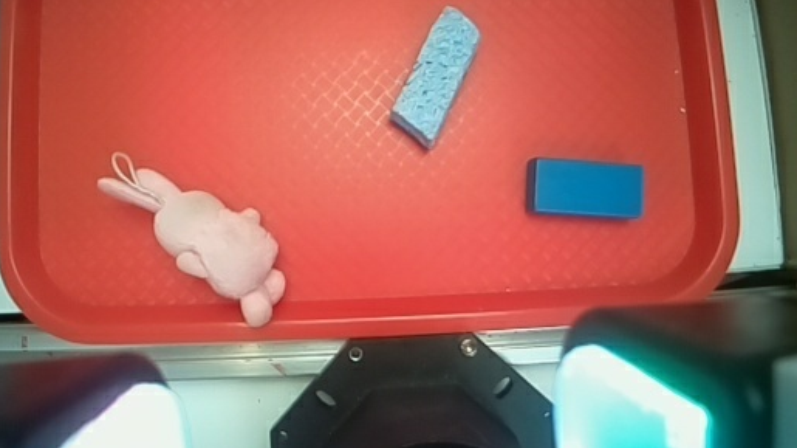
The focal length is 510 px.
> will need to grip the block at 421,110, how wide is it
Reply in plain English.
In reality, the block at 421,110 is 26 millimeters wide.
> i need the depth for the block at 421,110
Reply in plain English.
The block at 421,110 appears at a camera distance of 265 millimeters.
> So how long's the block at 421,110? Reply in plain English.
The estimated length of the block at 421,110 is 68 millimeters.
